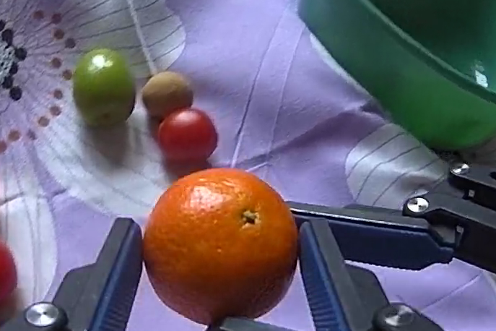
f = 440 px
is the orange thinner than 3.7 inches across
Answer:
Yes.
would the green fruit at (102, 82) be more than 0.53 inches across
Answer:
Yes.
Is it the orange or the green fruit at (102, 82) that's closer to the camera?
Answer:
orange
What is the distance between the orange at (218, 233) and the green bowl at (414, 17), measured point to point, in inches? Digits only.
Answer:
12.7
